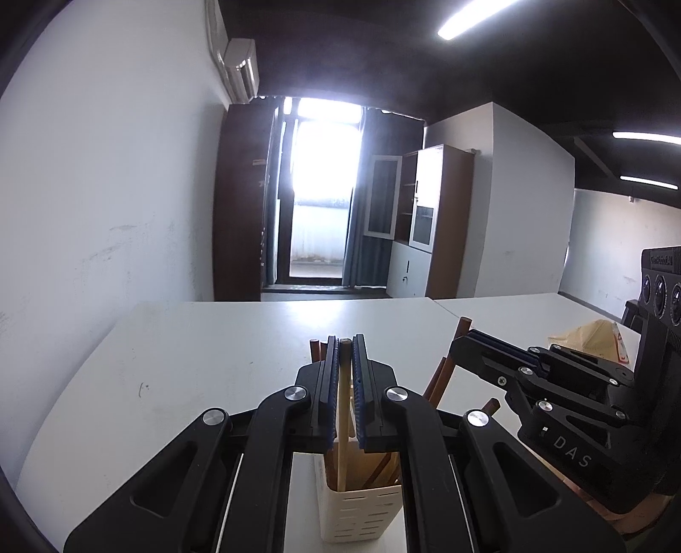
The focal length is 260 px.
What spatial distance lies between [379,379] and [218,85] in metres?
2.125

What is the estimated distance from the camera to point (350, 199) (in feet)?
9.759

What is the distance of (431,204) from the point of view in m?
2.214

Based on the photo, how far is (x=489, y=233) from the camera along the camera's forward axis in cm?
200.4

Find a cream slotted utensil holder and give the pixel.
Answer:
(360, 513)

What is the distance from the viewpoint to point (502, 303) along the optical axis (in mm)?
1045

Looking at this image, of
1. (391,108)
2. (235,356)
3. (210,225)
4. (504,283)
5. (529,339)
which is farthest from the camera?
(391,108)

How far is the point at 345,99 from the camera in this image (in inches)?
96.93

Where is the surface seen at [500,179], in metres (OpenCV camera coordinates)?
(1.371, -0.887, 1.875)

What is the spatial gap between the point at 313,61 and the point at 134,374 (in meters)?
2.835

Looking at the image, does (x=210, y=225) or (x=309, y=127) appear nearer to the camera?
(x=210, y=225)

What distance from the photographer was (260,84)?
2152 mm

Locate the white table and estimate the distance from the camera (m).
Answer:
(213,362), 0.510 m

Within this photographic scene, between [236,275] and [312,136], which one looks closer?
[236,275]

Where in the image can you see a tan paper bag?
(596, 336)

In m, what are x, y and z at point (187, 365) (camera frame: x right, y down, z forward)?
(-0.344, 0.186, 0.479)

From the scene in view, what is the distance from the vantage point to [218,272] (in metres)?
2.038

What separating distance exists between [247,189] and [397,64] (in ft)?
6.314

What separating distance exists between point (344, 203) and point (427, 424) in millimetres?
3201

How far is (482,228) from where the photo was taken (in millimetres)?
2035

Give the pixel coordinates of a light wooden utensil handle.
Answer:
(341, 426)
